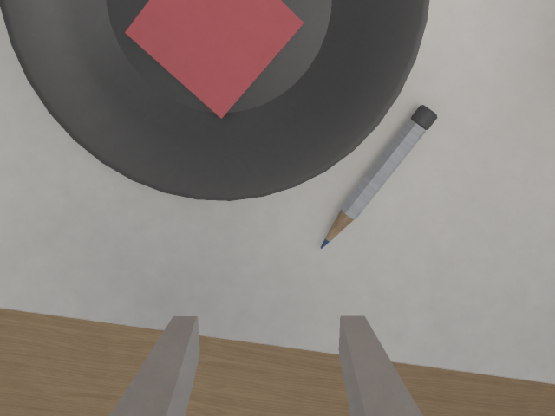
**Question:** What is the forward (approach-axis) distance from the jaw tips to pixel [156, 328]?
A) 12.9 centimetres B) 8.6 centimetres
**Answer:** A)

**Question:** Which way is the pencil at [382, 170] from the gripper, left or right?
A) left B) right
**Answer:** B)

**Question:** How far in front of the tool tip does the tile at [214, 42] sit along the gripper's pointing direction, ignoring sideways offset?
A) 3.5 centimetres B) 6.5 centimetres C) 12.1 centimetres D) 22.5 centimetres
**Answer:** C)

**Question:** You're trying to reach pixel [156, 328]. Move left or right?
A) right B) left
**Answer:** B)

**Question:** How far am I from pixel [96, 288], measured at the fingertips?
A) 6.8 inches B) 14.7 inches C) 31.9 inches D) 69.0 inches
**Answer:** A)

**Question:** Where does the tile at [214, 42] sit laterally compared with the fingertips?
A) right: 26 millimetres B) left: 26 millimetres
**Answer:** B)

